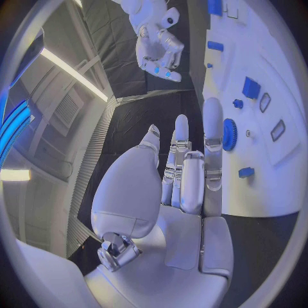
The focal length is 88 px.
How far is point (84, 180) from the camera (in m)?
1.08
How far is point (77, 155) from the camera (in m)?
1.34
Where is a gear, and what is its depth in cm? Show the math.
Location: (230, 134)
Opposite edges: (230, 118), (230, 151)
Size in pixels = 151 - 118 = 33 px
Physical size ≈ 5.6 cm
Distance from the camera = focal length × physical size / size in pixels = 88 × 5.6 / 33 = 14.9 cm
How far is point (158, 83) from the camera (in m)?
1.11
